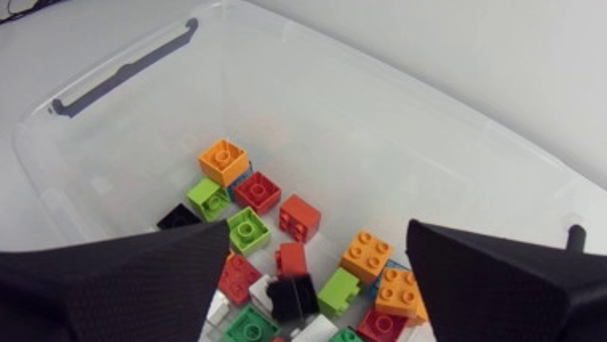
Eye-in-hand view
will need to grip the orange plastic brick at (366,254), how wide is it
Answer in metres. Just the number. 0.031
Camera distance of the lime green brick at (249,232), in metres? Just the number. 0.302
